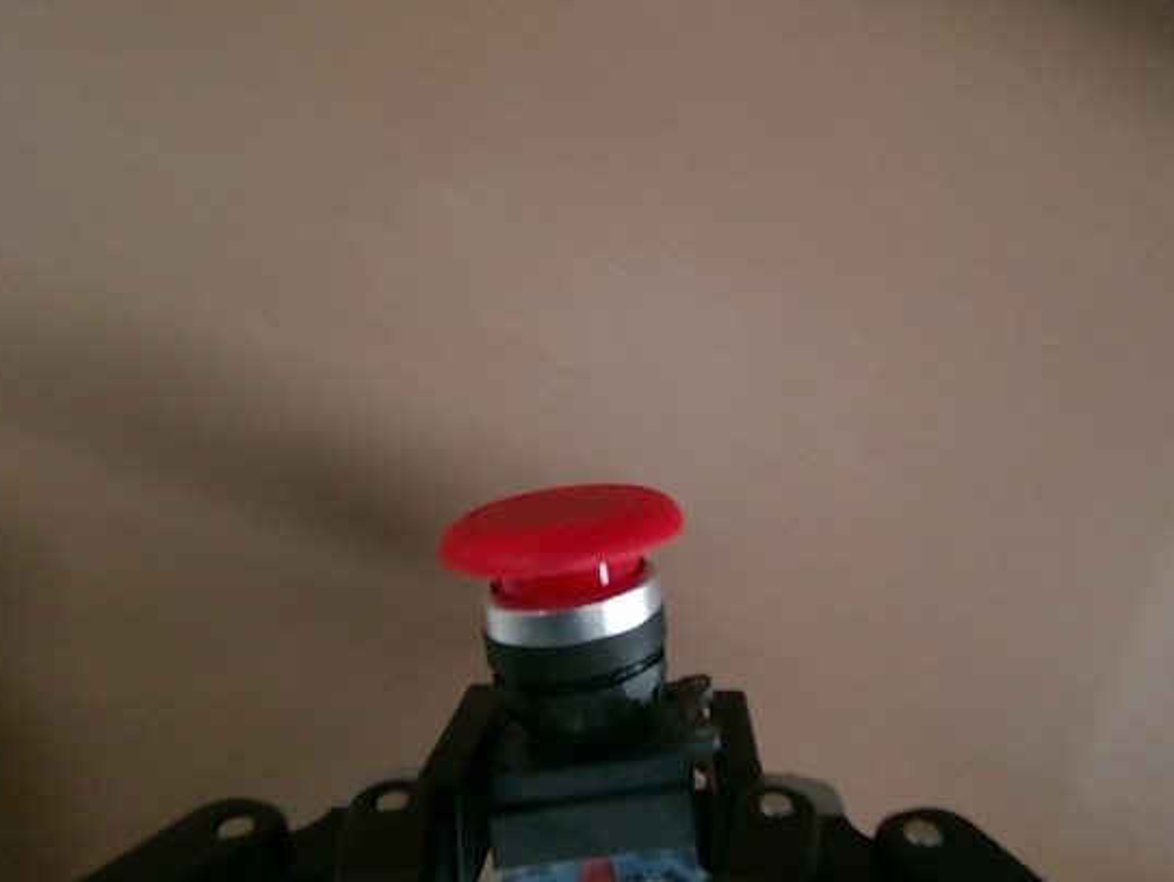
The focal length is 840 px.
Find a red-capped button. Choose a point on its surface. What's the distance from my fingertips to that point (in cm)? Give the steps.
Where the fingertips would meet: at (611, 740), depth ≈ 16.4 cm
Red-capped button: at (562, 549), depth ≈ 12.6 cm
Forward = object depth - fingertip depth = 12.6 - 16.4 = -3.8 cm
Right of the fingertips ≈ -0.5 cm
Down from the fingertips ≈ -4.3 cm
Straight-line distance = √(forward² + right² + down²) = √((-3.8)² + (-0.5)² + (-4.3)²) = 5.8 cm
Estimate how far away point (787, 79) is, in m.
0.40
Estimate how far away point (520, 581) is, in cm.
13.0
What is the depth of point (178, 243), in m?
0.37
